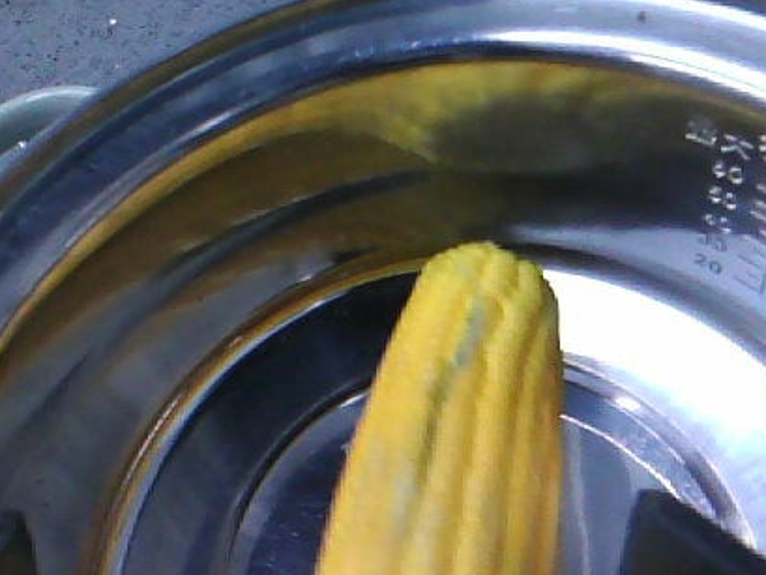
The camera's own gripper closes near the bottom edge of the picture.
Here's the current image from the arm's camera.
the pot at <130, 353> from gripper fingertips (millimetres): 117
